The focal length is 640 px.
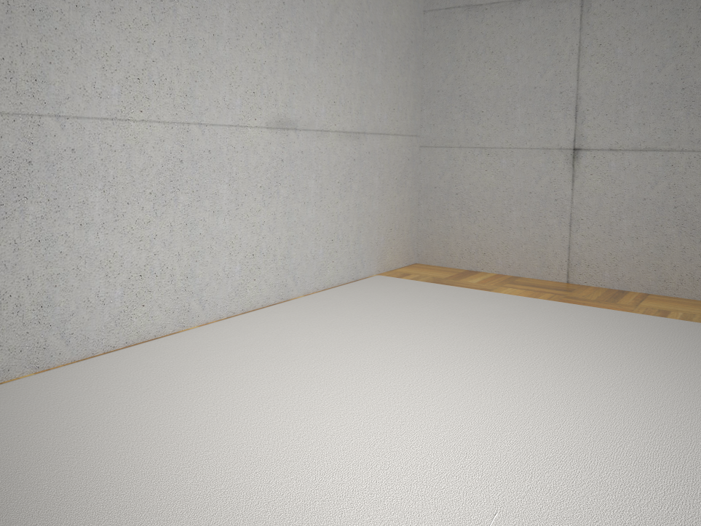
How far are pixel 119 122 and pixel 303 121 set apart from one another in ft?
4.94

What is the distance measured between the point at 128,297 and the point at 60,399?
0.77 meters

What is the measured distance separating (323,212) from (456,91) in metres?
1.81

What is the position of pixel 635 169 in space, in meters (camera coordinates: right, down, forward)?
(2.18, -0.72, 4.86)

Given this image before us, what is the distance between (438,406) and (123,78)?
2.20 m

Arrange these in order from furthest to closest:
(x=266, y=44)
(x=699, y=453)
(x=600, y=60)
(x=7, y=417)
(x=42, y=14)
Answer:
(x=600, y=60), (x=266, y=44), (x=42, y=14), (x=7, y=417), (x=699, y=453)

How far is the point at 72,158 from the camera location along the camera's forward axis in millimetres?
3035

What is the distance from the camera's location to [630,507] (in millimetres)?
2016

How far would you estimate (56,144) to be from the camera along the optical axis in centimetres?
296

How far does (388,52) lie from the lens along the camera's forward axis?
5.24 m

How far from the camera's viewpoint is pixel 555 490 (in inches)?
82.7

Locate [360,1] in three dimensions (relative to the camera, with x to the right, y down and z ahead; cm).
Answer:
(8, -202, 482)

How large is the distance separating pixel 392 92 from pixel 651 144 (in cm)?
207

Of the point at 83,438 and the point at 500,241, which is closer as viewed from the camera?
the point at 83,438

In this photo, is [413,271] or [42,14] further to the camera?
[413,271]

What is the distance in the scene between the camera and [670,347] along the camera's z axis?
3.61 m

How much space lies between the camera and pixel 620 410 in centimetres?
274

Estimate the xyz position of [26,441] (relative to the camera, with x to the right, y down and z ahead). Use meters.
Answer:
(-1.15, 0.63, 2.36)

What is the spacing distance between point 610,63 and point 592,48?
185 millimetres

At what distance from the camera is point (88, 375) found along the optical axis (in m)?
3.02

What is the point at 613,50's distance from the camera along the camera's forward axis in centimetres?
482

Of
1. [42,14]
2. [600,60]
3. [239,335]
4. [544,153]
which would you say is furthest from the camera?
[544,153]

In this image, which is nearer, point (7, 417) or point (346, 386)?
point (7, 417)
